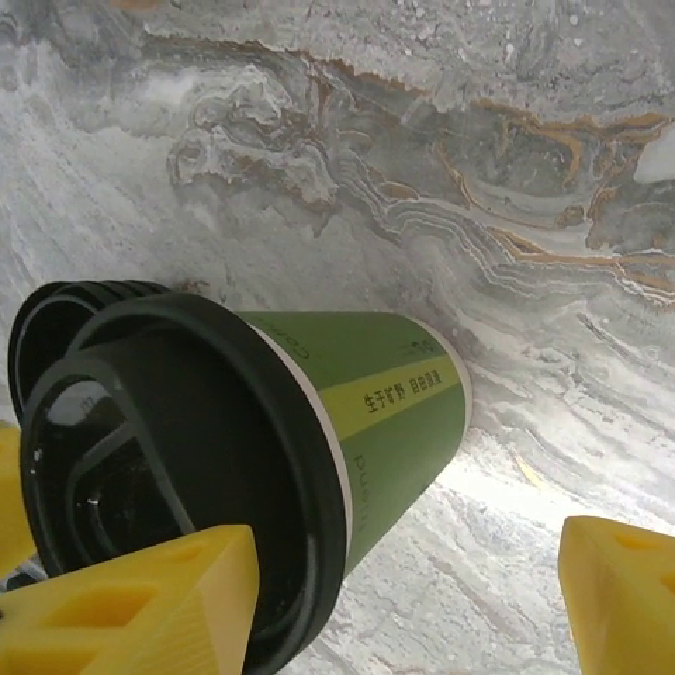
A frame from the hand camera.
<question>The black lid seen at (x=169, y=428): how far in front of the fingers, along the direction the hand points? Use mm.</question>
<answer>12</answer>
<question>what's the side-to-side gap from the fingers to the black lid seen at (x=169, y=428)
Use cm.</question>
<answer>left 4.2</answer>
